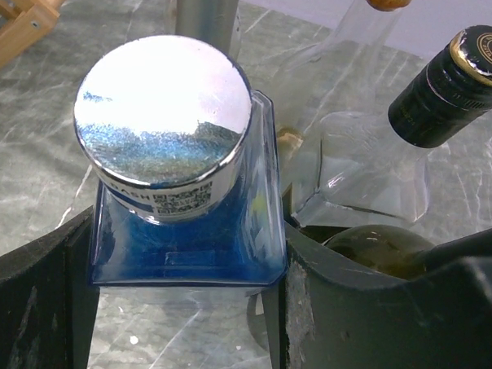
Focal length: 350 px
Along the gripper's pointing direction, how far is the fingertip plane from the wine bottle located at <321, 84>? Use centimetres. 14.1cm ahead.
teleop check: sideways distance from claw to the wine bottle located at <321, 84>? Use centimetres. About 9.9cm to the right, I think.
